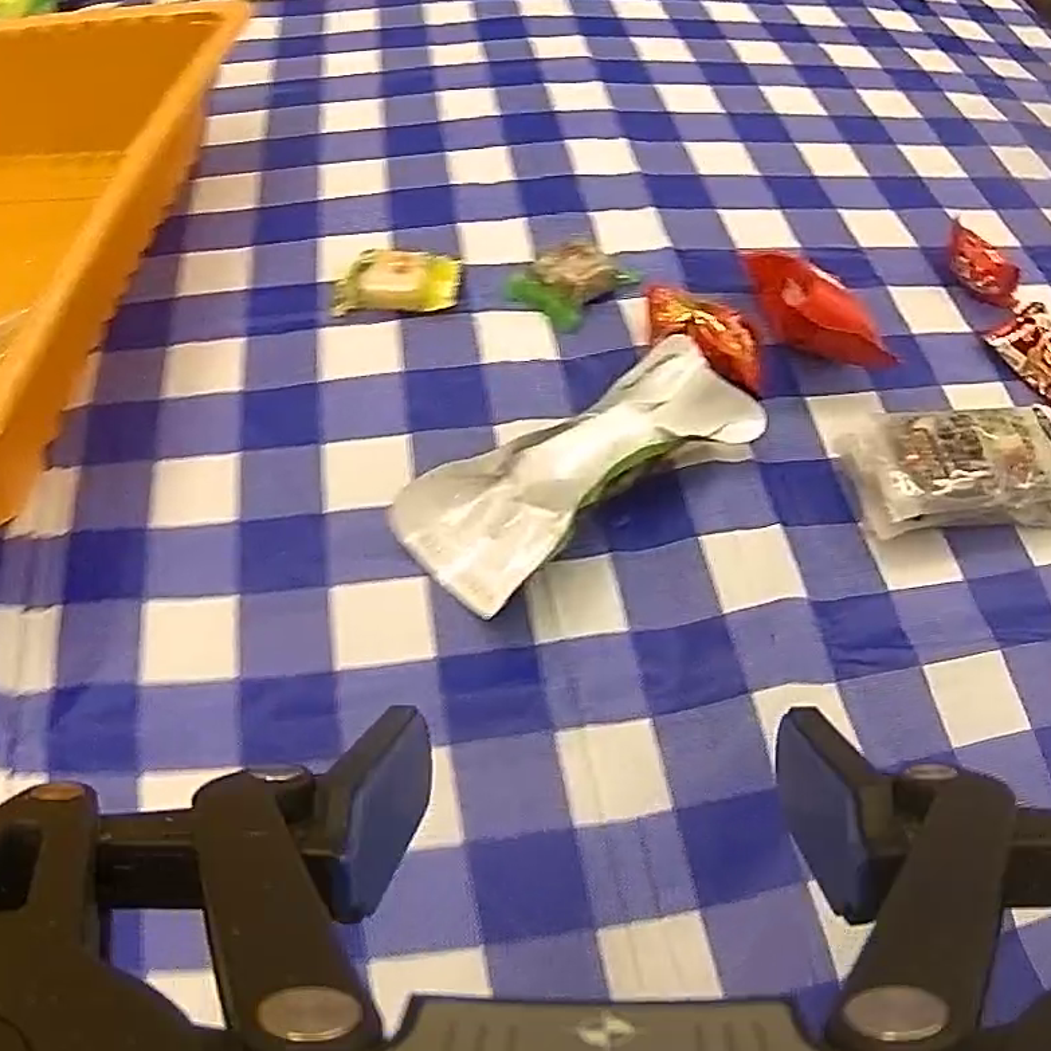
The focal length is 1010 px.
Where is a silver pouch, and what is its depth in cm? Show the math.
Location: (577, 475)
Edges: (423, 568), (716, 371)
Size in the image = sqrt((716 - 423)**2 + (568 - 371)**2) = 353 px
Physical size ~ 10.8 cm
Depth = focal length * physical size / size in the image = 1010 * 10.8 / 353 = 30.9 cm
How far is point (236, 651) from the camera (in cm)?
26.5
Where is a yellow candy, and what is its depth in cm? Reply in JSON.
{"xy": [396, 283], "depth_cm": 35.0}
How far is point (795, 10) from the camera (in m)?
0.562
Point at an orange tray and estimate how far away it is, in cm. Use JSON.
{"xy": [148, 153], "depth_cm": 30.3}
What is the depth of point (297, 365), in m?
0.335
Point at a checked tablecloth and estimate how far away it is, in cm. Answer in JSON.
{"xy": [765, 79], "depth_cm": 49.6}
